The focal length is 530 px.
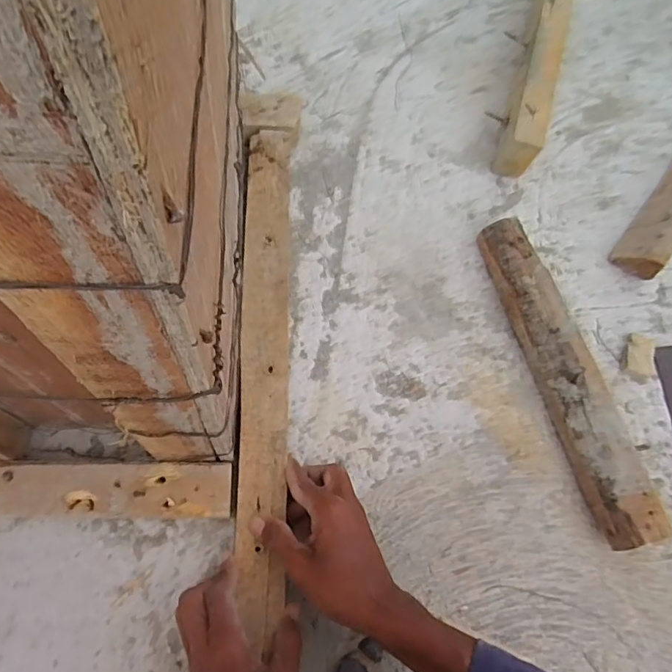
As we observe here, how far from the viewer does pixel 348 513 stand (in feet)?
1.447

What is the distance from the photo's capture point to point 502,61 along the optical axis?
0.774 metres

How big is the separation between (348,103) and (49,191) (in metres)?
0.648

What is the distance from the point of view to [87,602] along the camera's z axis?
45.4 centimetres

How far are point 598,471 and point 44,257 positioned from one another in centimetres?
54.9

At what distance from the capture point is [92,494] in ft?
1.506

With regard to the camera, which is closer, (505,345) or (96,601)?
(96,601)

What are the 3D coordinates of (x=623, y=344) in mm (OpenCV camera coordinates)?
(326, 13, 644)

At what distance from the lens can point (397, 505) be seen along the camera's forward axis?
0.534 metres

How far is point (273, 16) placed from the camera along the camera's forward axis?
761 mm

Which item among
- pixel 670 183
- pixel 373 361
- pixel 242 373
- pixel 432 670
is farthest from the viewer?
pixel 670 183

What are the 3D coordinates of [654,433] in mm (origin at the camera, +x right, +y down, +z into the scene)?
(343, 109, 609)

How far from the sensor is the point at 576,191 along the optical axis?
722 millimetres

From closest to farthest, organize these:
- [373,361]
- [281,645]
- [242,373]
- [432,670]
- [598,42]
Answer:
[432,670] → [281,645] → [242,373] → [373,361] → [598,42]

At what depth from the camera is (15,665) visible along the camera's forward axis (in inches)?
16.69

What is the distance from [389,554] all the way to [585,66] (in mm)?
710

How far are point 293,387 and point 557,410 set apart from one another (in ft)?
0.923

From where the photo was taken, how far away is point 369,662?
454 mm

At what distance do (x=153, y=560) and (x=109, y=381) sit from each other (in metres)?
0.290

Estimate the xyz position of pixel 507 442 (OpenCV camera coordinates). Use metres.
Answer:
(0.179, 0.114, 0.575)

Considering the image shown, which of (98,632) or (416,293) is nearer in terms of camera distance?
(98,632)

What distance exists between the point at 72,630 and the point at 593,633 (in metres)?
0.493

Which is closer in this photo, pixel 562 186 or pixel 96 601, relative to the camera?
pixel 96 601
